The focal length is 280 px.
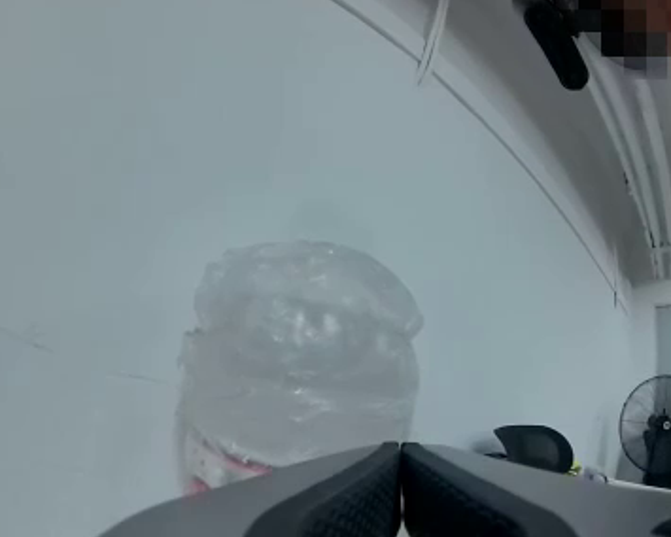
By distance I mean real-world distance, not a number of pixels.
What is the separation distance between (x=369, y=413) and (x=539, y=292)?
1.032 metres

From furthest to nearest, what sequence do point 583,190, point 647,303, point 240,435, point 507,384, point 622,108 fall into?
point 647,303, point 583,190, point 622,108, point 507,384, point 240,435

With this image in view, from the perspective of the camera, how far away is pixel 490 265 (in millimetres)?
769

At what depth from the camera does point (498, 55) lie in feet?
3.479

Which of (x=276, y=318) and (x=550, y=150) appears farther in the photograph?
(x=550, y=150)

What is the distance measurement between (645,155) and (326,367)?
2161 millimetres

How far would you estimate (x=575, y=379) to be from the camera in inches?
42.51

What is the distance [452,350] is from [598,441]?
6.773ft

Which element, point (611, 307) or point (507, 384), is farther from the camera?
point (611, 307)

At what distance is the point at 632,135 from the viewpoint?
1.005m

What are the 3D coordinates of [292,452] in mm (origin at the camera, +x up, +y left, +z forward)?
(-147, 41, 206)

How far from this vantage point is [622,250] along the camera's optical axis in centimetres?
204.7

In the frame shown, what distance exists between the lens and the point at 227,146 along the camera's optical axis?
0.472 m

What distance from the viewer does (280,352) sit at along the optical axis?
225 mm

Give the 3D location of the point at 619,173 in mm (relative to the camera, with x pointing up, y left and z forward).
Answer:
(961, -2424, 1731)

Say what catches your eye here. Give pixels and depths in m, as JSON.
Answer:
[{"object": "bottle", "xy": [297, 365], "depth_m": 0.224}]

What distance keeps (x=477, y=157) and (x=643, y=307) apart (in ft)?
11.575

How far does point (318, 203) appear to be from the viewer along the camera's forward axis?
1.756ft
